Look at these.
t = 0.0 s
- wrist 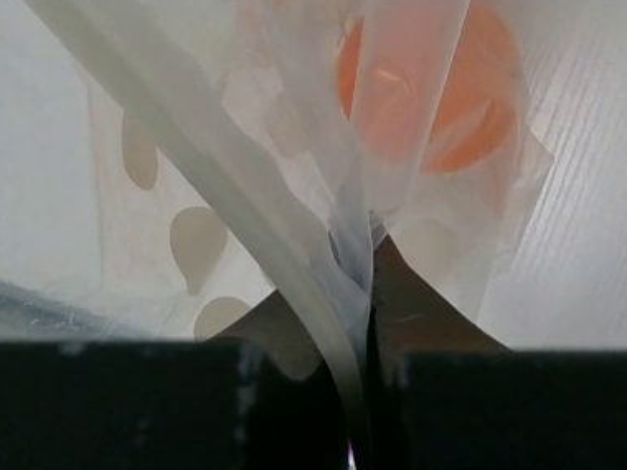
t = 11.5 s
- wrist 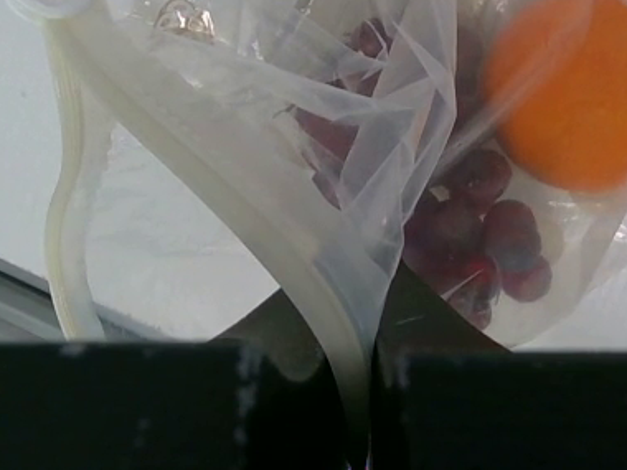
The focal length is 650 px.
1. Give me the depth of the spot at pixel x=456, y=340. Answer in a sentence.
The camera sees the spot at pixel x=456, y=340 at a depth of 0.082 metres.
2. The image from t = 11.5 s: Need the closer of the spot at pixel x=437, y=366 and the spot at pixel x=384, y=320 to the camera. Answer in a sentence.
Of the spot at pixel x=437, y=366 and the spot at pixel x=384, y=320, the lower depth value goes to the spot at pixel x=437, y=366.
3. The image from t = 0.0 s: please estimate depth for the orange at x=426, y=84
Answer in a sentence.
The distance between the lens and the orange at x=426, y=84 is 0.307 metres.
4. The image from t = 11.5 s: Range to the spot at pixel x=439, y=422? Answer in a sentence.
The spot at pixel x=439, y=422 sits 0.032 metres from the camera.
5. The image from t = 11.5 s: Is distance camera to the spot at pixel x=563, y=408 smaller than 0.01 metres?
No.
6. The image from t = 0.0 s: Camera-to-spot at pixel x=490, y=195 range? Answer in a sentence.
The distance from the camera to the spot at pixel x=490, y=195 is 0.328 metres.
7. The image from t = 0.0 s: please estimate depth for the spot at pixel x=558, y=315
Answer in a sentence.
The spot at pixel x=558, y=315 sits 0.351 metres from the camera.
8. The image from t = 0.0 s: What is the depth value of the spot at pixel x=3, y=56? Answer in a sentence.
Measured from the camera, the spot at pixel x=3, y=56 is 0.350 metres away.
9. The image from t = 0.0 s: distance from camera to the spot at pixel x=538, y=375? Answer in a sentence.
The spot at pixel x=538, y=375 has a depth from the camera of 0.032 metres.
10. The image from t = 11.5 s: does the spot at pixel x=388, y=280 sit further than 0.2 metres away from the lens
No.
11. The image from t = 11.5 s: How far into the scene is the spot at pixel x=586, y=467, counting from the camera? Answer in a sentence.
The spot at pixel x=586, y=467 sits 0.029 metres from the camera.
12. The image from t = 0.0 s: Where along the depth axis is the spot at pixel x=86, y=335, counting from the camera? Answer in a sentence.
By my estimate, the spot at pixel x=86, y=335 is 0.399 metres from the camera.
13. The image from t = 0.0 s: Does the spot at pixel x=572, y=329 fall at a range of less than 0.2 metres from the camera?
No.
